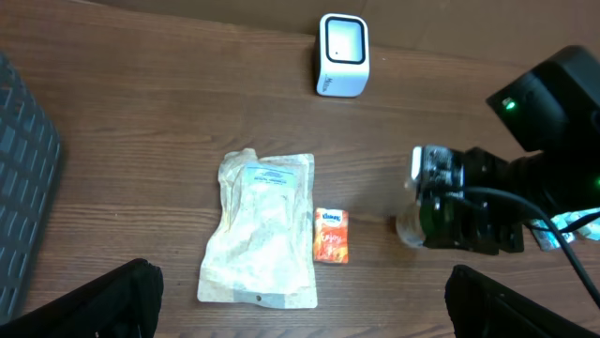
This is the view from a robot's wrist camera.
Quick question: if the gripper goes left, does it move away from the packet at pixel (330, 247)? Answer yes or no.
Yes
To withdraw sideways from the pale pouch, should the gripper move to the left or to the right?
right
